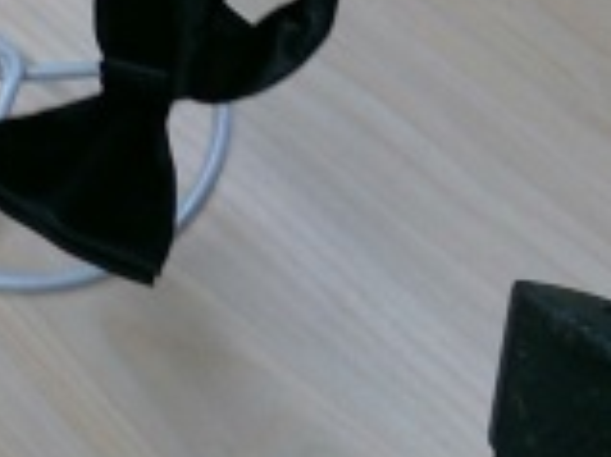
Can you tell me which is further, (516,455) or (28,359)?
(28,359)

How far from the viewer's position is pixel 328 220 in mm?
292

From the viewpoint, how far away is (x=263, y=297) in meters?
0.28

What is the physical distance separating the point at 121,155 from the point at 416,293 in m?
0.15

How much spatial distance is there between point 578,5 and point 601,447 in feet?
0.93

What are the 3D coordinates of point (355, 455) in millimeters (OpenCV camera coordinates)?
(15, 70, 262)

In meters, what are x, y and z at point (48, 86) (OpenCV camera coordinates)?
(-0.094, -0.053, 0.298)

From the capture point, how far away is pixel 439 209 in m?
0.30

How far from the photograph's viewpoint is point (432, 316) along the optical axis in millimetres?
283

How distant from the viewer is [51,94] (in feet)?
0.98

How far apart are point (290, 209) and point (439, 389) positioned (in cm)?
7.6

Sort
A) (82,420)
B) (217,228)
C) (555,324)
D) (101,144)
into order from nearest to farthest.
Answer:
1. (555,324)
2. (101,144)
3. (82,420)
4. (217,228)

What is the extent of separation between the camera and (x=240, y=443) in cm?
25.7

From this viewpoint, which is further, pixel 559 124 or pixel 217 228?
pixel 559 124

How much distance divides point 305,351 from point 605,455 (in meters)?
0.19

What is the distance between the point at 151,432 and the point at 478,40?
0.19 metres

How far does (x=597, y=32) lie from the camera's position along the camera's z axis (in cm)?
33.7

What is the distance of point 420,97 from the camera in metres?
0.32

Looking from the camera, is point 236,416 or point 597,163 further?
point 597,163

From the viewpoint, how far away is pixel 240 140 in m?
0.30

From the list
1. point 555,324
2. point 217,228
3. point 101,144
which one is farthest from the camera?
point 217,228

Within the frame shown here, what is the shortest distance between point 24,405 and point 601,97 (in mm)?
227

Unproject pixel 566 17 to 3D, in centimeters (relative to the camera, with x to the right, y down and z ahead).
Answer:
(9.3, -7.7, 33.8)
